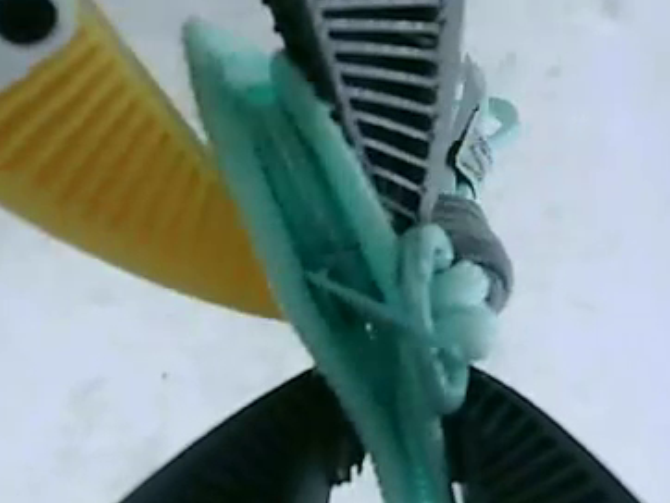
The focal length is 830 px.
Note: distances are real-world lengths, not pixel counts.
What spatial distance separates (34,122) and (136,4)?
162 millimetres

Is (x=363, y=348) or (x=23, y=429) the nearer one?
(x=363, y=348)

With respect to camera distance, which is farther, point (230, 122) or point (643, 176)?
point (643, 176)

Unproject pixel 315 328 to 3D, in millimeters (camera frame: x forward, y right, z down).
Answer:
(117, -3, 11)

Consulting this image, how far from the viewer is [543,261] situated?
0.34 meters

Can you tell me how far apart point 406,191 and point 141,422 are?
198 mm

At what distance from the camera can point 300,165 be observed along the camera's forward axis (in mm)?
121

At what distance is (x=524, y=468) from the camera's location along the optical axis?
0.351ft

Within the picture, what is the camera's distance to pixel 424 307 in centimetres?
11.3

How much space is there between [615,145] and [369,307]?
25.4cm

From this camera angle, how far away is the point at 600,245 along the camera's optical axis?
1.145 ft

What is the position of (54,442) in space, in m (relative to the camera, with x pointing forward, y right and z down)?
(0.281, -0.089, 0.062)

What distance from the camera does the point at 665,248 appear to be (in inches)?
14.40

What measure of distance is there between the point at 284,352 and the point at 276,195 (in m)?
0.19

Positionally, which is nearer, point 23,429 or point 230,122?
point 230,122

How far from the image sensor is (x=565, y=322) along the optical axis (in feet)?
1.16

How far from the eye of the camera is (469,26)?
0.30m
